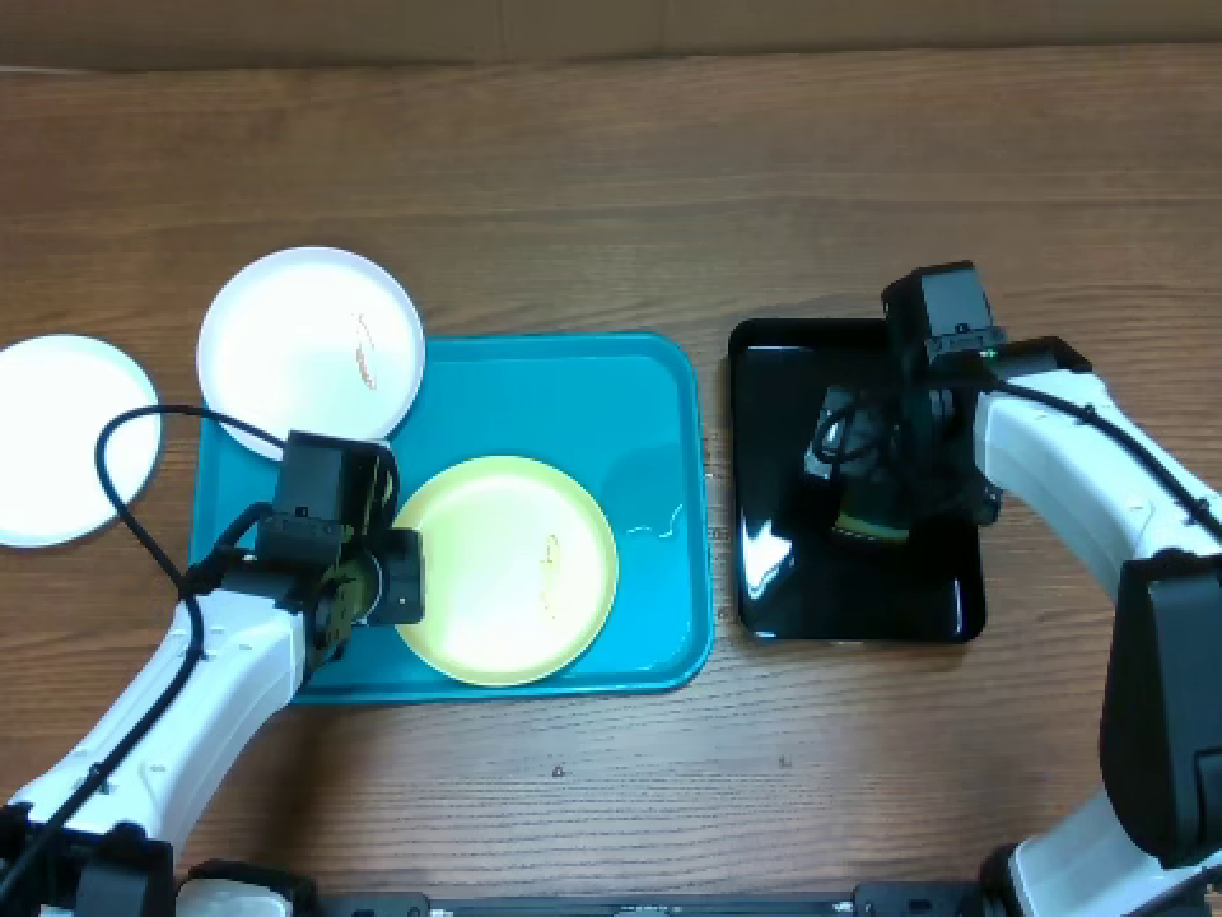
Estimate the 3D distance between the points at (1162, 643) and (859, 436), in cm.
38.7
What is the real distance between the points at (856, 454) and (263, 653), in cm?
45.0
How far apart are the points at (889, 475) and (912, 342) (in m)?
0.118
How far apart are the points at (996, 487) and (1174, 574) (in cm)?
39.0
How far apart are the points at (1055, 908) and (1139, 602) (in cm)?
26.3
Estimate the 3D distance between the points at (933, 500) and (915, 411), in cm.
15.7
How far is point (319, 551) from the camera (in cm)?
68.2
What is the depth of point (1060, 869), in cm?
62.9
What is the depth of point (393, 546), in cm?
80.3
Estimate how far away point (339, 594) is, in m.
0.647
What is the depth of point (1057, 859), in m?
0.631
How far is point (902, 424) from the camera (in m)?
0.777
